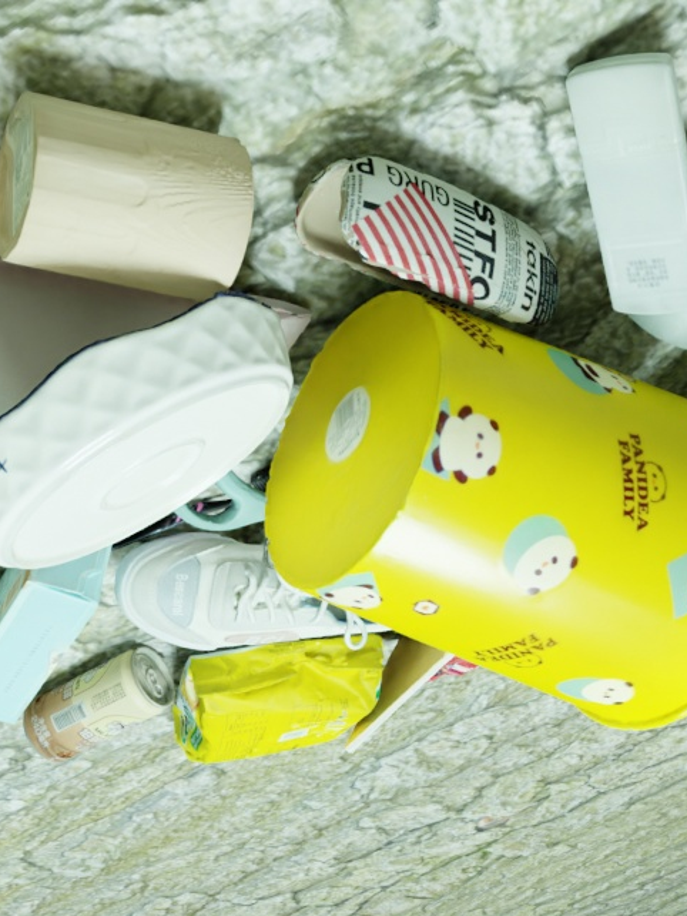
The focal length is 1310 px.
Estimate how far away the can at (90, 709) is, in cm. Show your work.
Edges: (29, 739), (169, 668)
True size ≈ 13.1 cm
Apparent size = √((169 - 29)² + (739 - 668)²) = 157 px
Distance = focal length × true size / apparent size = 1310 × 13.1 / 157 = 109.3 cm
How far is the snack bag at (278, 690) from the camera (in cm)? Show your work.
Edges: (172, 711), (381, 679)
True size ≈ 18.0 cm
Apparent size = √((381 - 172)² + (711 - 679)²) = 211 px
Distance = focal length × true size / apparent size = 1310 × 18.0 / 211 = 111.8 cm
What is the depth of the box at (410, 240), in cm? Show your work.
Edges: (306, 190), (558, 287)
True size ≈ 15.4 cm
Apparent size = √((558 - 306)² + (287 - 190)²) = 270 px
Distance = focal length × true size / apparent size = 1310 × 15.4 / 270 = 74.7 cm
